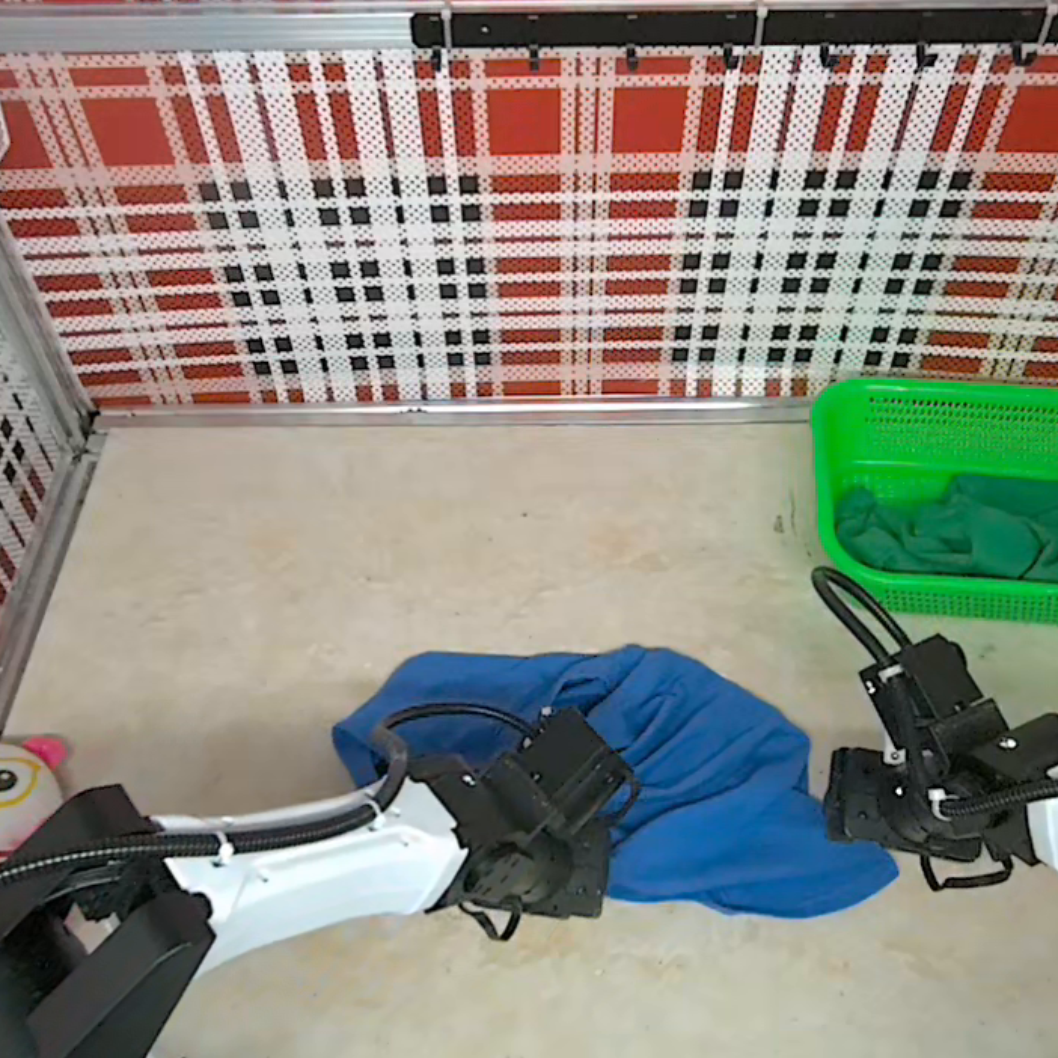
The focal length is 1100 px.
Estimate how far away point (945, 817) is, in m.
0.64
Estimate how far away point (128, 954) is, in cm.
44.2
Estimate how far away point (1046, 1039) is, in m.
0.82
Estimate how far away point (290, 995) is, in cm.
84.5
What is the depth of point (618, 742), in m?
0.92
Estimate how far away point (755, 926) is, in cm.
87.2
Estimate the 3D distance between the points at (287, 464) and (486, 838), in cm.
69.0
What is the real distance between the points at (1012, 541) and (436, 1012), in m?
0.65
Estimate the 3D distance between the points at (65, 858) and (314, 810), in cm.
13.0
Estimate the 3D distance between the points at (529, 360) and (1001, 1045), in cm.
80.7
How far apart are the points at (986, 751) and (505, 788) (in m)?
0.29
